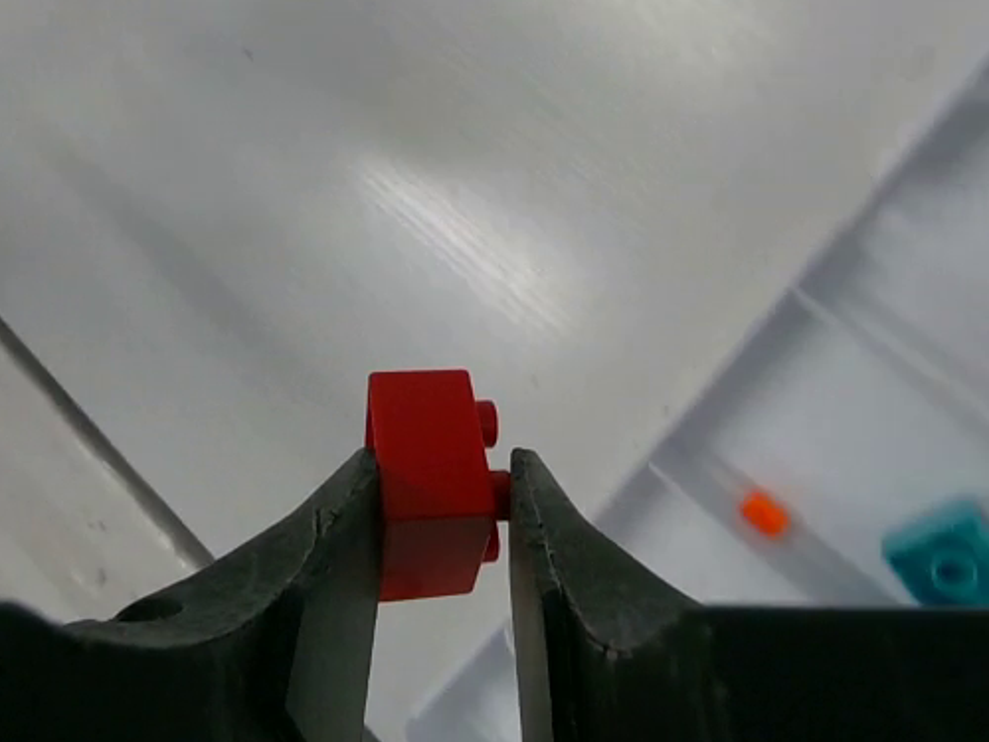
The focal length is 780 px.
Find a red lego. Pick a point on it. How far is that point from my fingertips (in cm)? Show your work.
Where the fingertips would meet: at (446, 466), depth ≈ 14.9 cm
Red lego: at (430, 432), depth ≈ 13.2 cm
Ahead = object depth − fingertip depth = 13.2 − 14.9 = -1.7 cm
Right of the fingertips ≈ -0.2 cm
Down from the fingertips ≈ -0.8 cm
Straight-line distance = √(ahead² + right² + down²) = √((-1.7)² + (-0.2)² + (-0.8)²) = 1.9 cm
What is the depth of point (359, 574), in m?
0.11
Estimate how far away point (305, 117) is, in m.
0.38
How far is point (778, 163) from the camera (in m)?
0.28
